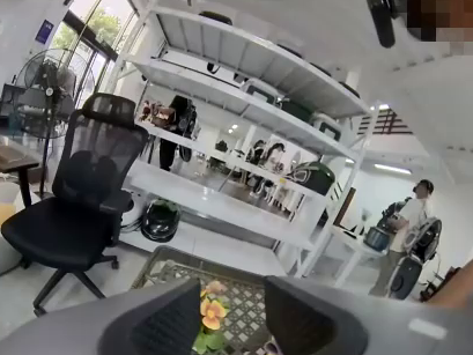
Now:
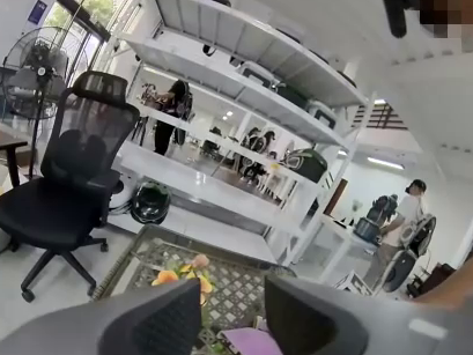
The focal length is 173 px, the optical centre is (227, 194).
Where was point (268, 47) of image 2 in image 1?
[271, 63]
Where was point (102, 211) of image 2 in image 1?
[113, 230]
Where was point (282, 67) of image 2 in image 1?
[285, 81]
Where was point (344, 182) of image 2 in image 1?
[352, 190]
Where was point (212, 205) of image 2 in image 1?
[220, 220]
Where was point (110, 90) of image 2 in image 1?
[118, 112]
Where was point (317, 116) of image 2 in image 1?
[322, 128]
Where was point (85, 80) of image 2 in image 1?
[93, 102]
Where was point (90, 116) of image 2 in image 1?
[100, 134]
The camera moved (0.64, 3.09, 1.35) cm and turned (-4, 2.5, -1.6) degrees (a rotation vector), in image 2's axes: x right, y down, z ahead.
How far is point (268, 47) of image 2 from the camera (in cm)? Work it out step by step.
Match in image 1: (271, 63)
Lens distortion: too large to triangulate
Estimated depth ≈ 110.2 cm
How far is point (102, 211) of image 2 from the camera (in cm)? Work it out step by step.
Match in image 1: (113, 230)
Lens distortion: too large to triangulate
Estimated depth ≈ 74.1 cm
